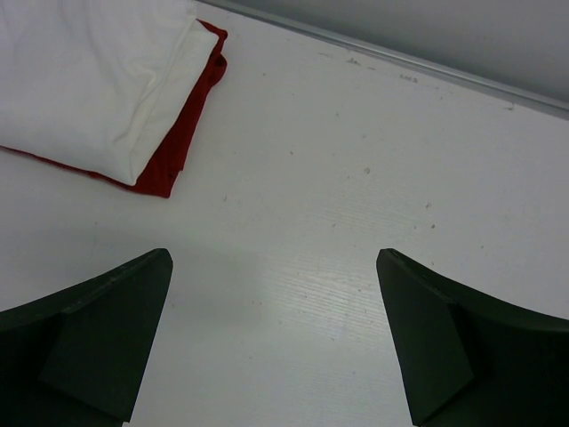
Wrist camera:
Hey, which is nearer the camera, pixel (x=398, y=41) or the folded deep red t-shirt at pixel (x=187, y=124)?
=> Of the two, pixel (x=398, y=41) and the folded deep red t-shirt at pixel (x=187, y=124), the one nearest the camera is the folded deep red t-shirt at pixel (x=187, y=124).
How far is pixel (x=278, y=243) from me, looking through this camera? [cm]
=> The camera is separated from pixel (x=278, y=243) by 40.2 cm.
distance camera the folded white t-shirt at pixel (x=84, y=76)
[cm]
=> The camera sees the folded white t-shirt at pixel (x=84, y=76) at a depth of 32.8 cm.
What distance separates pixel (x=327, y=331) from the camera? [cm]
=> In this image, the depth of pixel (x=327, y=331) is roughly 39.2 cm.
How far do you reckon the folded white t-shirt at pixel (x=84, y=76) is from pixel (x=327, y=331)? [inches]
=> The vector from the folded white t-shirt at pixel (x=84, y=76) to pixel (x=327, y=331) has a length of 14.2 in.
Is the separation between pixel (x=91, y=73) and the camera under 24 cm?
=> Nope
